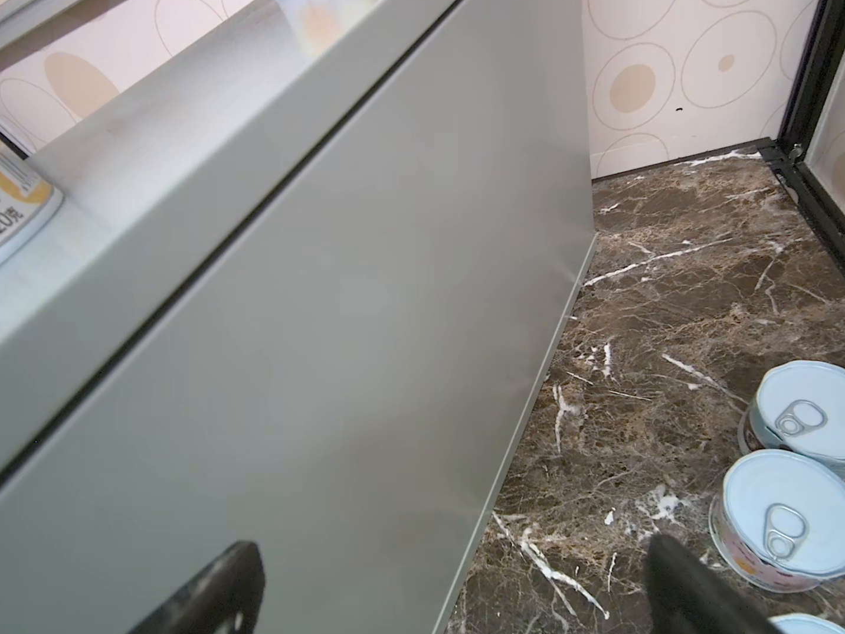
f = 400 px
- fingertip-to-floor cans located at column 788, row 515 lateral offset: right: 22.0 centimeters
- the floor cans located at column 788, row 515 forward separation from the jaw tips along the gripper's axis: 11.6 centimeters
